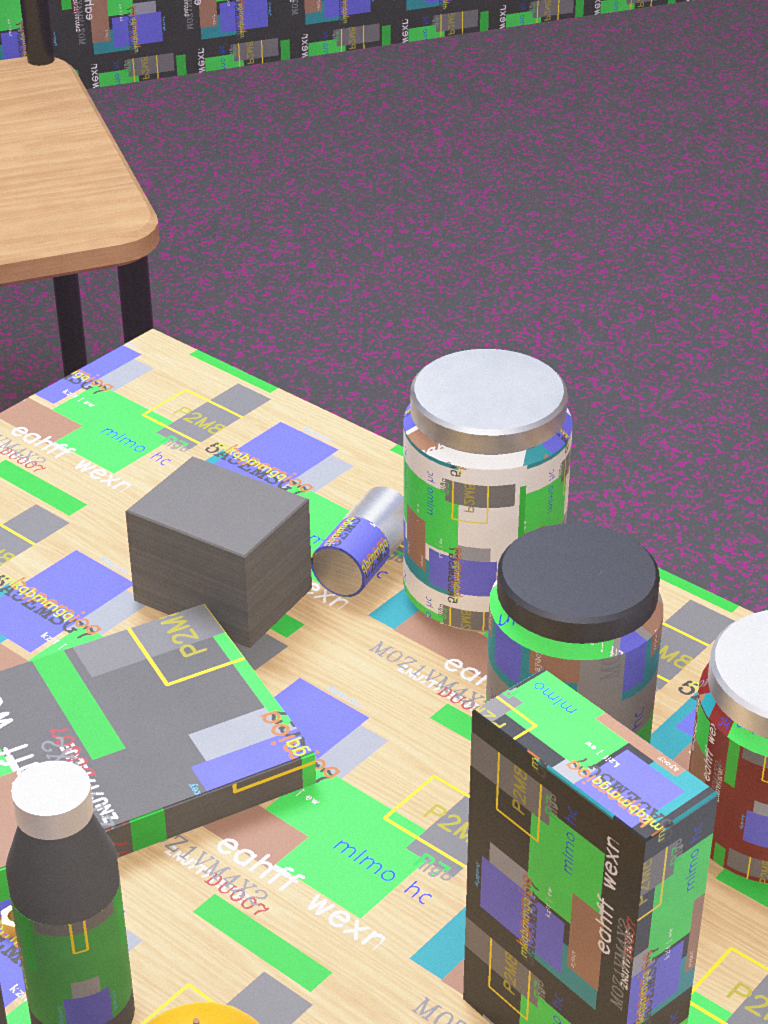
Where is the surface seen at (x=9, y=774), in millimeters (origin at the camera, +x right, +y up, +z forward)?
(-175, -123, 927)

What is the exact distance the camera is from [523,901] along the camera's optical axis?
30.38 inches

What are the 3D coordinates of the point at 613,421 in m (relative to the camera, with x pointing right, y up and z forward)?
(0.269, 0.106, 2.317)

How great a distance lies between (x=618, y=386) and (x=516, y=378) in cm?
139.5

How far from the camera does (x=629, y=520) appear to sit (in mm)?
2160

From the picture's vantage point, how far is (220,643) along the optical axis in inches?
39.49

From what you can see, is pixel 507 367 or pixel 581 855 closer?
pixel 581 855

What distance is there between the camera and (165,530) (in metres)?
1.017

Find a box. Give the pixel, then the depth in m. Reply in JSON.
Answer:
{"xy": [580, 865], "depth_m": 0.729}

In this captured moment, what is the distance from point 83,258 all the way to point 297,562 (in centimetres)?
75.0

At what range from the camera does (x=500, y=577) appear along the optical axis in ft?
2.903

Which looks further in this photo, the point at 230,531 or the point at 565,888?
the point at 230,531

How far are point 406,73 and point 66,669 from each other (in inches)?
89.30

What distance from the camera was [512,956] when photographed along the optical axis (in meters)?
0.795

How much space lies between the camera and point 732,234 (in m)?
2.684

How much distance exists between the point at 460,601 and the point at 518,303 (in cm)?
155.1

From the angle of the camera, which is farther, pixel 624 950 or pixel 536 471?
pixel 536 471

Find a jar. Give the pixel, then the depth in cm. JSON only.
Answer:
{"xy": [479, 475], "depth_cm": 97.5}

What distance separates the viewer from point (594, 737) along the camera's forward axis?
0.733 m
